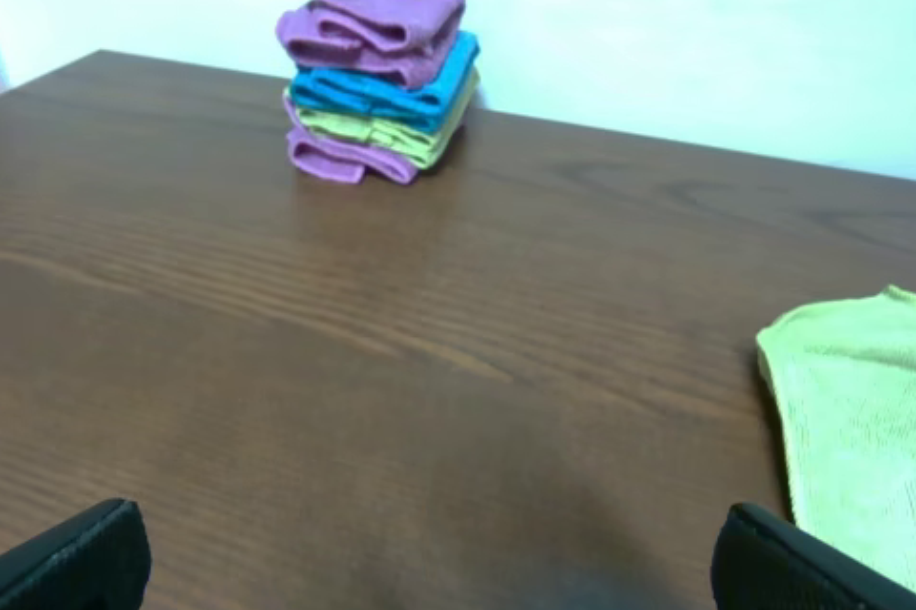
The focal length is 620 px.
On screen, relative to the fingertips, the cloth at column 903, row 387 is higher.
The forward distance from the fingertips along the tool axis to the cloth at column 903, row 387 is 22 cm.
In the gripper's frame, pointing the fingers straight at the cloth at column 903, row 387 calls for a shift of 26 cm right and 11 cm down.
